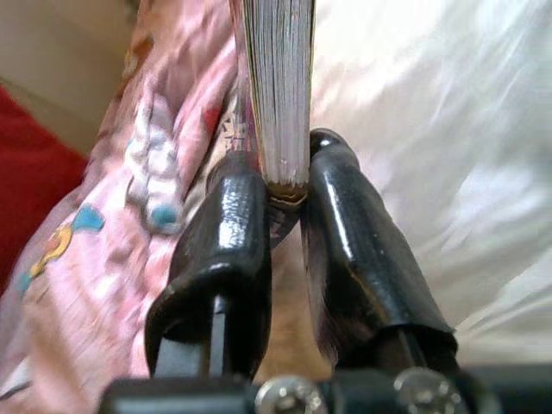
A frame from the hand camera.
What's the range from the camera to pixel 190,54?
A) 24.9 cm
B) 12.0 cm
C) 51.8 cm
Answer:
C)
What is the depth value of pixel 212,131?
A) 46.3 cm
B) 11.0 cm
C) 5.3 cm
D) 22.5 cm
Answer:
A)
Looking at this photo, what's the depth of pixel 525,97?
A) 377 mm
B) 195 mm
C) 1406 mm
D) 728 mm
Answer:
B)
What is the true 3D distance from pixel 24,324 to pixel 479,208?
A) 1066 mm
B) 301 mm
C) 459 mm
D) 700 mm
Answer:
C)
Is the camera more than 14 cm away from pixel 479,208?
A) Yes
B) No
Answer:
A)
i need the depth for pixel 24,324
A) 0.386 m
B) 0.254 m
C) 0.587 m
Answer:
A)
